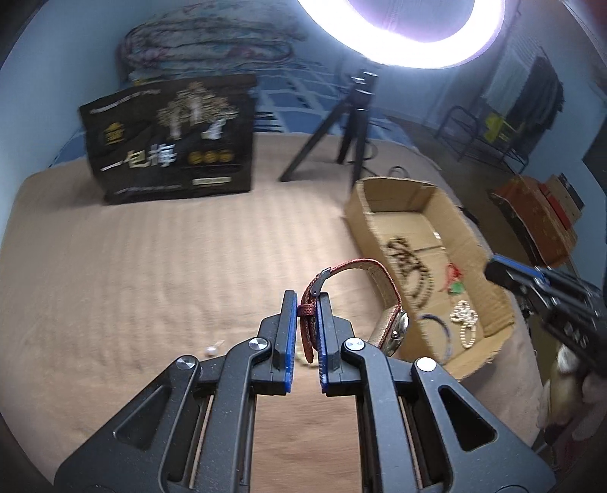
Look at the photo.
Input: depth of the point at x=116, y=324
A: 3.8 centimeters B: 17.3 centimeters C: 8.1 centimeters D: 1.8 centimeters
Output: B
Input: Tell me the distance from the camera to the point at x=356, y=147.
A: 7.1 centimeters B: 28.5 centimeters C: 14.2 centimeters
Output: B
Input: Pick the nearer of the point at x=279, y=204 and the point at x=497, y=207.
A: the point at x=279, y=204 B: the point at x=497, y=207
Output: A
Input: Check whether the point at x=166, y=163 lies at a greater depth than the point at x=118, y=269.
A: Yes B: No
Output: A
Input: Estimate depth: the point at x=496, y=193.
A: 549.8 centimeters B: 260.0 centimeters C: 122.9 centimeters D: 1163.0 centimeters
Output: C
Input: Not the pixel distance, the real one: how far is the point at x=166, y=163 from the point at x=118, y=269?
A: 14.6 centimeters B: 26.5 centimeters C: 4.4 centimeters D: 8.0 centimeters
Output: A
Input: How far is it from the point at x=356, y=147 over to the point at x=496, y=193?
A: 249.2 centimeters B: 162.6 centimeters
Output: B
